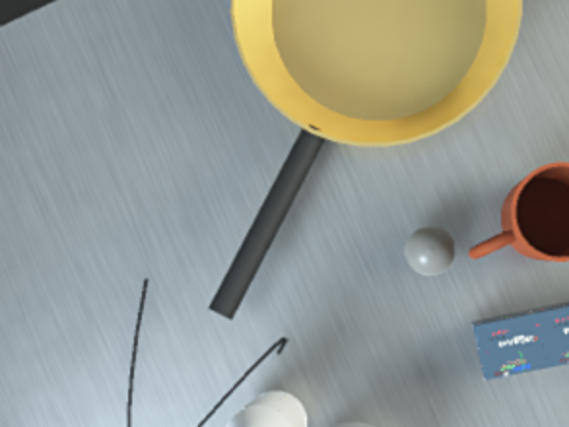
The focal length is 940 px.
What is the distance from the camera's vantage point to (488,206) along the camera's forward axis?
2.619ft

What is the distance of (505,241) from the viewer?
0.70 meters

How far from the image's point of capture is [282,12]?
2.723ft

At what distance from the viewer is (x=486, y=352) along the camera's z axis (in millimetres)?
752

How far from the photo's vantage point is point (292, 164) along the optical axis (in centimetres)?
77.6

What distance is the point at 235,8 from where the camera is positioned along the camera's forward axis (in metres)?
0.80

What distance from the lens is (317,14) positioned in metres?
0.82
